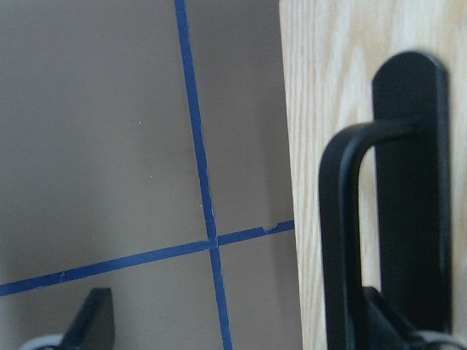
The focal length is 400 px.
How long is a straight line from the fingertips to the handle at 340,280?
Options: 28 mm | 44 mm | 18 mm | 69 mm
44 mm
